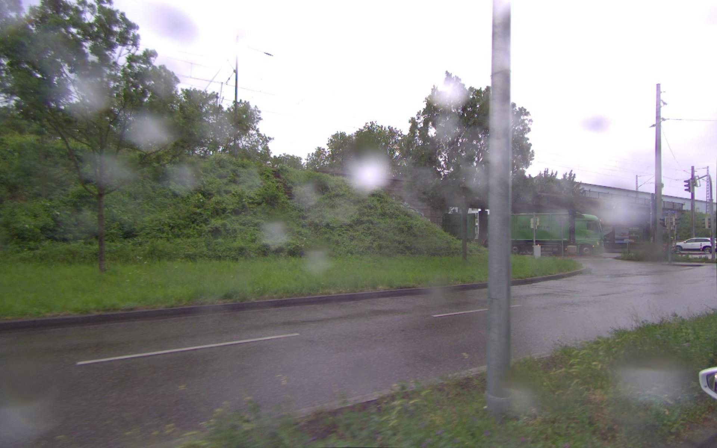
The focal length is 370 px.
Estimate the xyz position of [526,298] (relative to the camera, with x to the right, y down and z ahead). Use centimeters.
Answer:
(436, 182, 967)

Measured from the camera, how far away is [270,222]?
18.1 m

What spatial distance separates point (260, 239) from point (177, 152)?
4730 mm

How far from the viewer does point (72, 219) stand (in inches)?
562

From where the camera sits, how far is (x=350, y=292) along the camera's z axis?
10221 millimetres

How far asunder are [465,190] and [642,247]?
836 inches

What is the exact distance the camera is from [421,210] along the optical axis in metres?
33.6

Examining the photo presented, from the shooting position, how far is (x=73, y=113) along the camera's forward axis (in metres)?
10.3

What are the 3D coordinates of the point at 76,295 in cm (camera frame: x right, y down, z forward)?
(-635, 147, 822)

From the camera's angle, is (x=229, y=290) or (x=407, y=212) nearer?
(x=229, y=290)

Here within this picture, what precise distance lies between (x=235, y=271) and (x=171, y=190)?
8.88 metres

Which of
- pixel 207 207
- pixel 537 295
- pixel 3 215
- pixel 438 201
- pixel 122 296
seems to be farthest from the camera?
pixel 438 201

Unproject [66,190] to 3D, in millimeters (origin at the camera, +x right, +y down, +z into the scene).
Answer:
(-13083, -1551, 16318)

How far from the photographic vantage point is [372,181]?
101 ft

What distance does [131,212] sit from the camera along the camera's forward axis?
16.4 metres

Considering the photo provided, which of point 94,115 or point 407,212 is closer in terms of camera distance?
point 94,115

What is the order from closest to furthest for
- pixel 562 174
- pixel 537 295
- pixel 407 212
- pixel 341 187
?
pixel 537 295, pixel 341 187, pixel 407 212, pixel 562 174

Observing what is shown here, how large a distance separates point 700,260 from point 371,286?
24.5m

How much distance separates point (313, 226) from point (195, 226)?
6029 millimetres

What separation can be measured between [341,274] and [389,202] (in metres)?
15.3

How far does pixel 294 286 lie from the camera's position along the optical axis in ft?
32.2

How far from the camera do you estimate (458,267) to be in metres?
14.2

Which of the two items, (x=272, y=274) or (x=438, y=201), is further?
(x=438, y=201)
